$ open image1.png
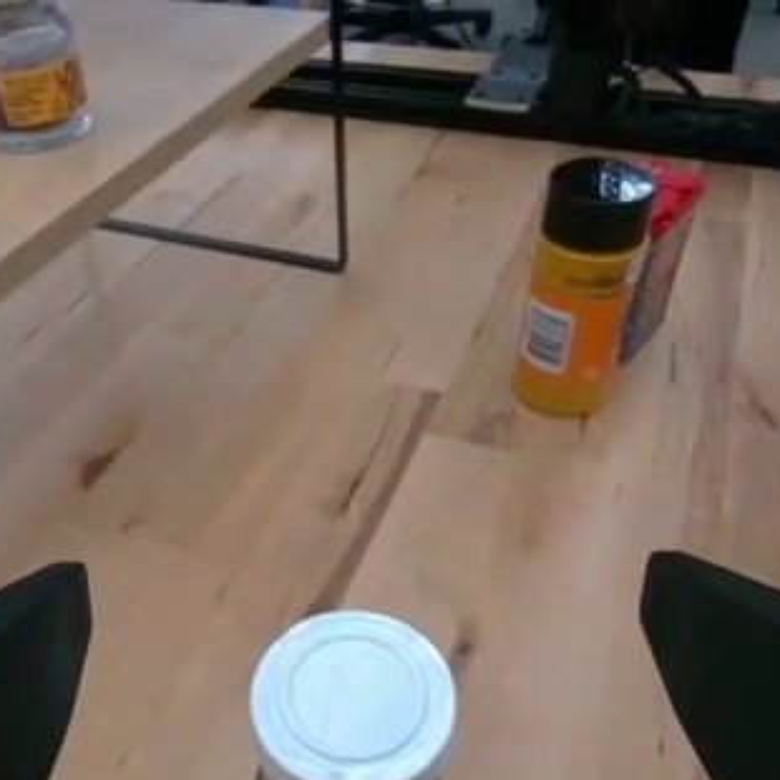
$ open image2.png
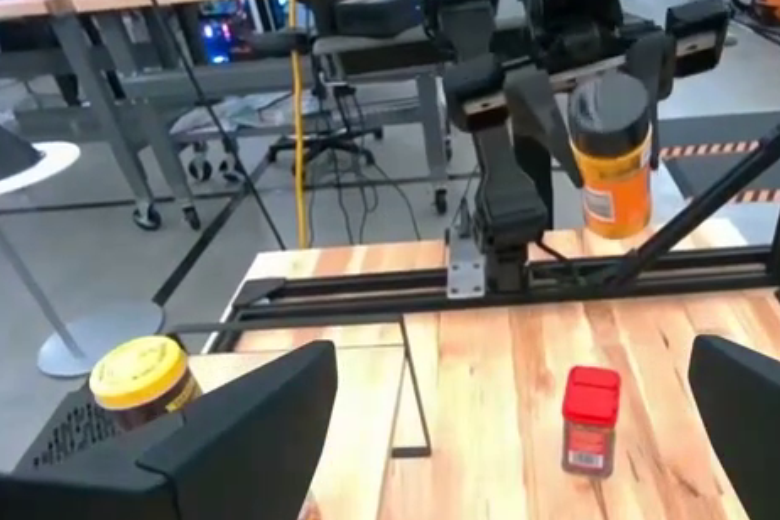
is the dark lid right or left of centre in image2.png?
right
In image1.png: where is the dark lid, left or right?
right
